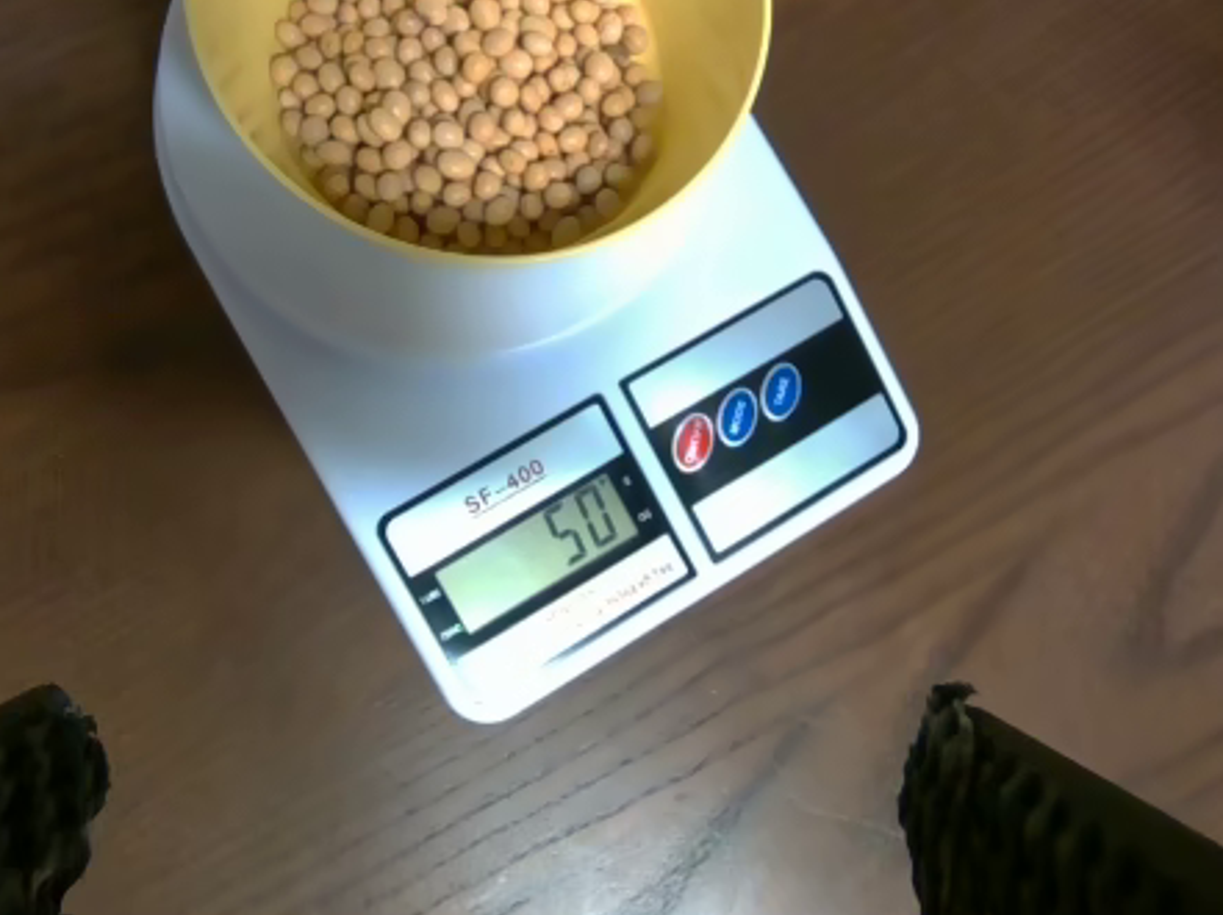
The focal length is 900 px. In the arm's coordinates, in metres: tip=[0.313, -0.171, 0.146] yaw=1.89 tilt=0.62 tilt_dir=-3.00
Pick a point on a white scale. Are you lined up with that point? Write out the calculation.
White scale: pixel (314, 311)
Spot straight below the gripper: (445, 653)
Gap right in the image: about -0.034 m
Gap up in the image: about 0.080 m
Image right, in the arm's axes = (cos(yaw), sin(yaw)) = (cos(1.89), sin(1.89)) = (-0.314, 0.949)
Image up, in the arm's axes = (-sin(yaw), cos(yaw)) = (-0.949, -0.314)
Move = gap right * image right + gap up * image up = -0.034 * (-0.314, 0.949) + 0.080 * (-0.949, -0.314) = (-0.065, -0.057) m
New position = tip + move = (0.313, -0.171) + (-0.065, -0.057) = (0.248, -0.228) m
Length of the move = sqrt((-0.065)^2 + (-0.057)^2) = 0.086 m
Lined up (within 0.02 m)? 0.086 >= 0.02, so no
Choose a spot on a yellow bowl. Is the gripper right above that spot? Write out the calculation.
Yellow bowl: pixel (719, 90)
Spot straight below the gripper: (445, 653)
Gap right in the image: about 0.055 m
Gap up in the image: about 0.124 m
Image right, in the arm's axes = (cos(yaw), sin(yaw)) = (cos(1.89), sin(1.89)) = (-0.314, 0.949)
Image up, in the arm's axes = (-sin(yaw), cos(yaw)) = (-0.949, -0.314)
Move = gap right * image right + gap up * image up = 0.055 * (-0.314, 0.949) + 0.124 * (-0.949, -0.314) = (-0.135, 0.013) m
New position = tip + move = (0.313, -0.171) + (-0.135, 0.013) = (0.178, -0.158) m
Length of the move = sqrt((-0.135)^2 + 0.013^2) = 0.136 m
Lined up (within 0.02 m)? 0.136 >= 0.02, so no
